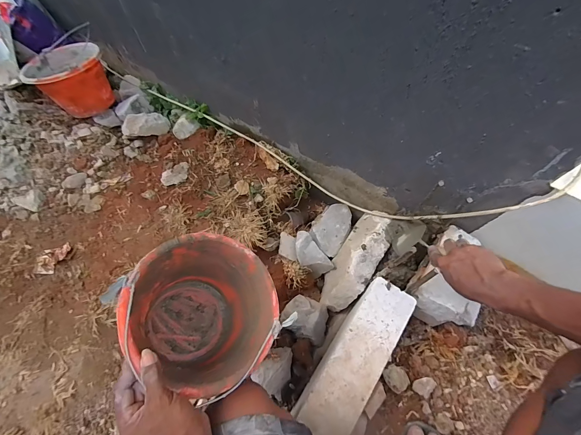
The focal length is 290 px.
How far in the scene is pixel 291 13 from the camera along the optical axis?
0.517 m

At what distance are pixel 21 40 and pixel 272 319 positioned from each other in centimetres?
132.0

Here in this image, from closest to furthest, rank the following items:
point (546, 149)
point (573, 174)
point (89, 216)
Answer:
point (546, 149) < point (573, 174) < point (89, 216)

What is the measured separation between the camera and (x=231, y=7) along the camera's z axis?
1.901 feet

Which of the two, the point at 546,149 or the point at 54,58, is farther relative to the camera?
the point at 54,58

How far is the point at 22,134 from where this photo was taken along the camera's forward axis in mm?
1014

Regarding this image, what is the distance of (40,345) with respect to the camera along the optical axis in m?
0.750

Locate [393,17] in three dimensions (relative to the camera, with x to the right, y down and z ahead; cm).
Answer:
(15.1, -29.5, 42.2)

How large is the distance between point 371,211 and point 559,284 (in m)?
0.450

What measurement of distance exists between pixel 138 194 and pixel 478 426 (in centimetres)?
107.2

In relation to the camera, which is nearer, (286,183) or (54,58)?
(286,183)

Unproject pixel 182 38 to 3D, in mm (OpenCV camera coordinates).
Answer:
(-287, -476, 761)

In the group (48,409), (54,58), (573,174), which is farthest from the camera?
(54,58)

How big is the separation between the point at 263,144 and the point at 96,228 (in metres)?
0.580

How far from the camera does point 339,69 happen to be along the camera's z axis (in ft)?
1.802

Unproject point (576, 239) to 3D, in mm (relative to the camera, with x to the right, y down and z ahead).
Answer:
(539, 41, 540)

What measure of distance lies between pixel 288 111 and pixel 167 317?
0.550 meters

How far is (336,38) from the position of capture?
0.501 metres

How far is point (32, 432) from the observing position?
0.653 meters

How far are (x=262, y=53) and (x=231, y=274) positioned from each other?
0.480 meters

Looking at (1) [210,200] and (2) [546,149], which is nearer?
(2) [546,149]

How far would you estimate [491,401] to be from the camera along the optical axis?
2.082ft

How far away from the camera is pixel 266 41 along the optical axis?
59.9 centimetres
